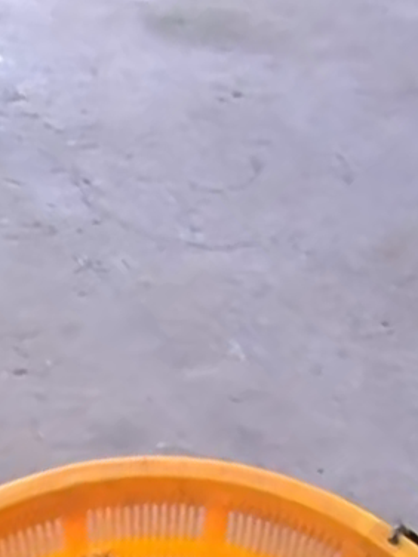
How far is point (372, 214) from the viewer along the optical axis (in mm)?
1594

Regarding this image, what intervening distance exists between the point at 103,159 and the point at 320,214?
42.5 centimetres

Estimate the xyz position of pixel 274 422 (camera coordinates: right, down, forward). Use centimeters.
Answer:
(8.8, 19.2, 114.8)

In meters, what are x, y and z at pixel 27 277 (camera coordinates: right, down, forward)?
(-0.276, 0.000, 1.343)

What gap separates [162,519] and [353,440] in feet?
1.681

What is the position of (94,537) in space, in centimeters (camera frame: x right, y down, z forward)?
(-8.7, 19.5, 64.4)

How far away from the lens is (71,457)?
3.404 feet

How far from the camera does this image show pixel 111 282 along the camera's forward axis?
1.354 m

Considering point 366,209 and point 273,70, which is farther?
point 273,70

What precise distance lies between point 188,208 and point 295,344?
0.379m

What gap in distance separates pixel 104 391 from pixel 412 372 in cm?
43.1

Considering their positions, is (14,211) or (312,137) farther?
(312,137)

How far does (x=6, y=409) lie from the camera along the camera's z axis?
1.118 meters

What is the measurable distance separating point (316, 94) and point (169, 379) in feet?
3.200

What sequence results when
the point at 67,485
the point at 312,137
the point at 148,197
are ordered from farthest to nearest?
the point at 312,137 → the point at 148,197 → the point at 67,485

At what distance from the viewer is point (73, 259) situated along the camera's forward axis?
139.5cm

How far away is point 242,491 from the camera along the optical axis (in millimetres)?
631

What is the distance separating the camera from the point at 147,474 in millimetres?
632

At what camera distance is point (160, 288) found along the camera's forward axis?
1.357 metres

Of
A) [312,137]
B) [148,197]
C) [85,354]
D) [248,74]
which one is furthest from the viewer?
[248,74]

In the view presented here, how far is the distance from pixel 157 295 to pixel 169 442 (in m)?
0.321

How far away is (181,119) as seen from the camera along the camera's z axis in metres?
1.821
